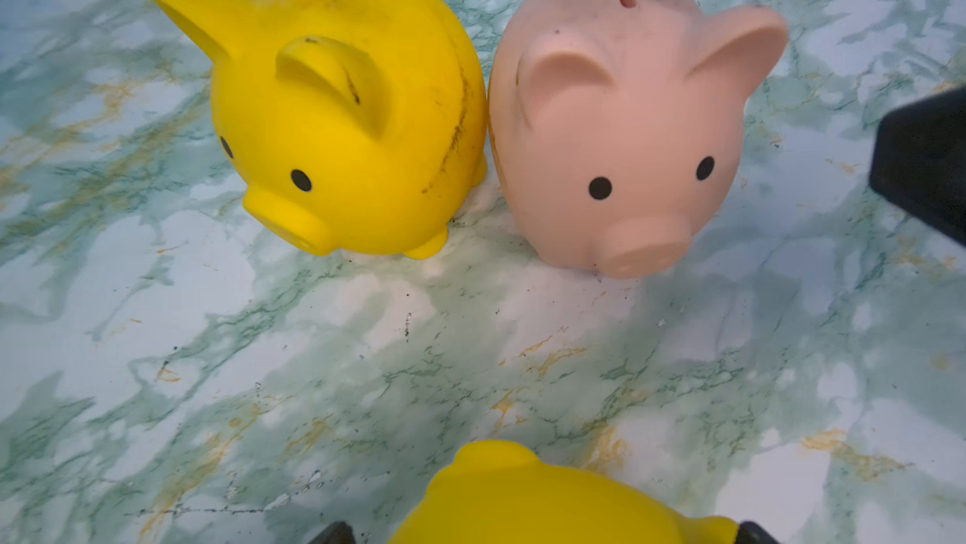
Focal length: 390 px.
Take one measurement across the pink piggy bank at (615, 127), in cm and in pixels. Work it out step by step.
True size ~ 9.2 cm
Edges: (489, 102), (740, 153)
Apparent size = sqrt((740 - 489)**2 + (153 - 102)**2) = 256 px
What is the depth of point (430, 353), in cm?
18.7
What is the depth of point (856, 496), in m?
0.161
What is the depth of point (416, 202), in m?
0.156
